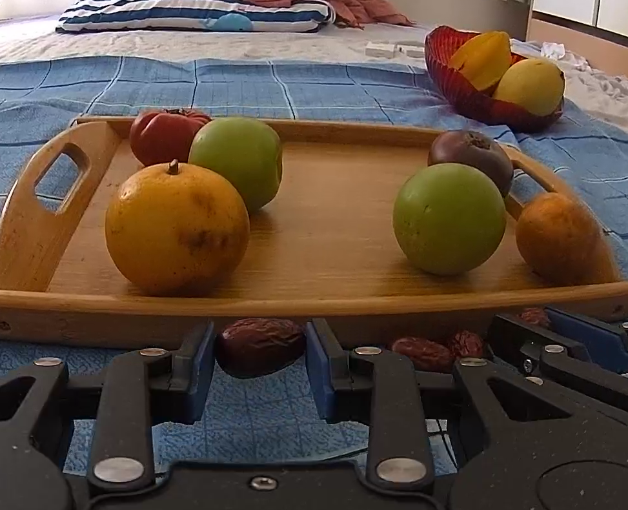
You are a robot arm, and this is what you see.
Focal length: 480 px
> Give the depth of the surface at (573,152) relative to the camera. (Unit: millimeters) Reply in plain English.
495 millimetres from the camera.
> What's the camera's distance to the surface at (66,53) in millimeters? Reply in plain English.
It's 765 millimetres away.
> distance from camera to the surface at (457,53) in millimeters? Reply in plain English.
About 603 millimetres from the camera.
